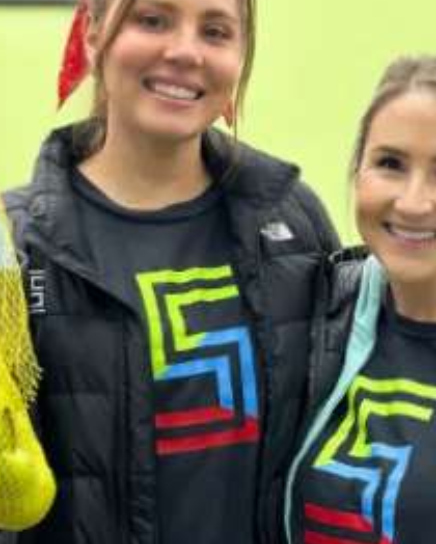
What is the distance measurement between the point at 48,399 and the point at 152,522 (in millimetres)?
165

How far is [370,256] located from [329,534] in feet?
1.17

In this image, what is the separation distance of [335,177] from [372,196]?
645cm

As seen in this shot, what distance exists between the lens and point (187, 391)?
4.27 ft

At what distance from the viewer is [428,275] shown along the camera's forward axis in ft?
4.29

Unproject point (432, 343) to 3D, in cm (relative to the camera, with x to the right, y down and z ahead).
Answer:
(23, 8, 132)

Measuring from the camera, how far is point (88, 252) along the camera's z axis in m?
1.32

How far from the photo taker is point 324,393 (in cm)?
134

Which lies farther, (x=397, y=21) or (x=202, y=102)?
(x=397, y=21)

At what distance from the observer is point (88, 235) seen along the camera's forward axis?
4.40 ft

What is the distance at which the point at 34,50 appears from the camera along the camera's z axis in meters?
7.54

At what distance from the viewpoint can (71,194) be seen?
137 centimetres

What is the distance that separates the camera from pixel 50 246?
1302mm

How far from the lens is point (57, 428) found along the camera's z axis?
1.28m

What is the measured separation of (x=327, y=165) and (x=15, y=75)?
1.93 meters

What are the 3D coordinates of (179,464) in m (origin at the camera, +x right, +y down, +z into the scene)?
(-0.04, 0.20, 1.29)

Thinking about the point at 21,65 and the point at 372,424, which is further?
the point at 21,65

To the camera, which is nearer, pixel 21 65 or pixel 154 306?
pixel 154 306

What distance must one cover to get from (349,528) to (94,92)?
0.59 meters

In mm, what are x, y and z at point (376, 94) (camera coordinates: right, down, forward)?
(177, -197, 1404)

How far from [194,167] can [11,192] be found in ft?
0.67
